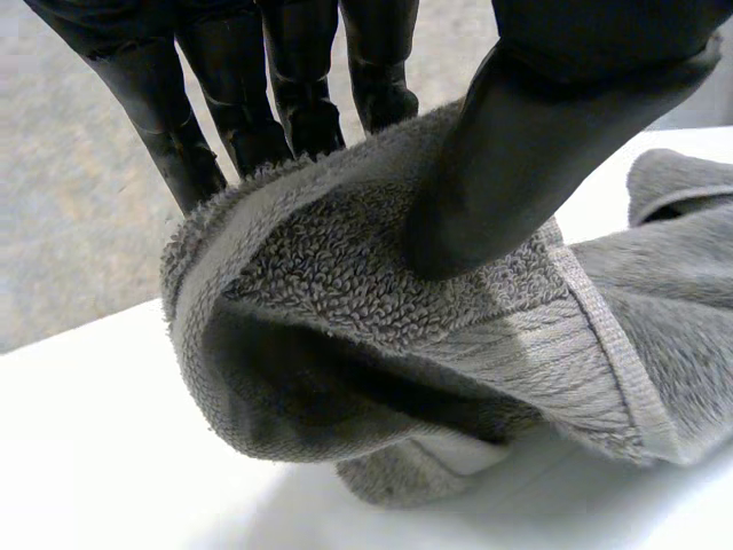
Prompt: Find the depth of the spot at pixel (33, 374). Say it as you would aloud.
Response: Four hundred sixty-eight millimetres.

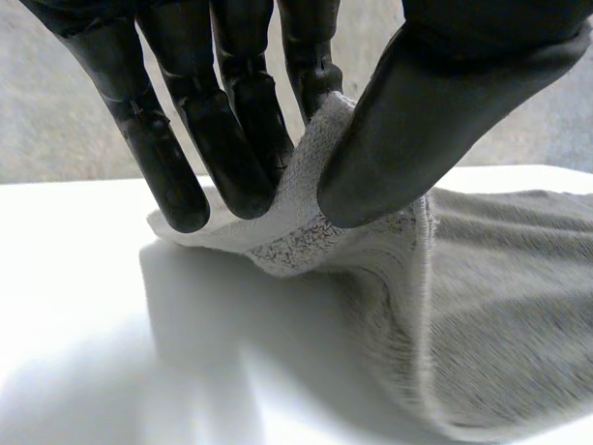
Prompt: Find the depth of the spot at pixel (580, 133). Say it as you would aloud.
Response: Nine hundred twenty-eight millimetres.

